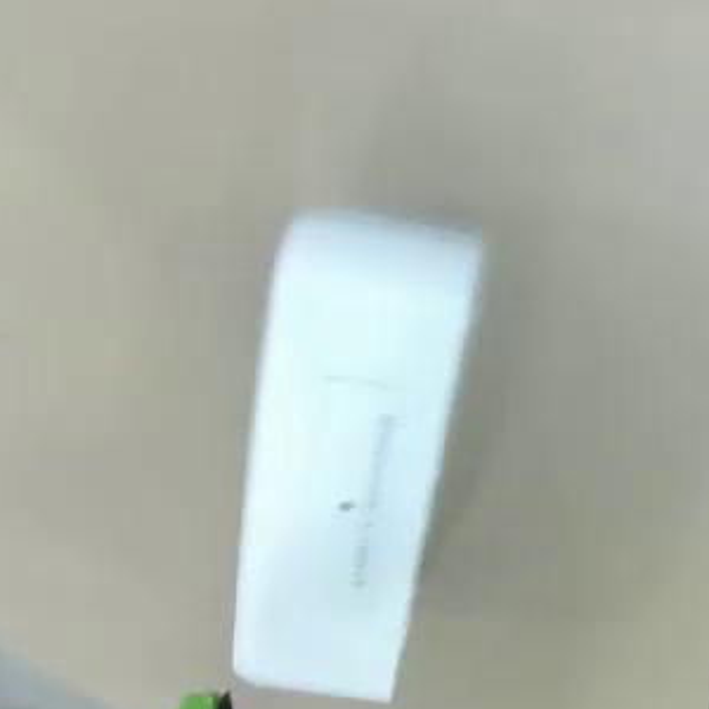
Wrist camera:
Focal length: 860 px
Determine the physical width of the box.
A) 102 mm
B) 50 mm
B) 50 mm
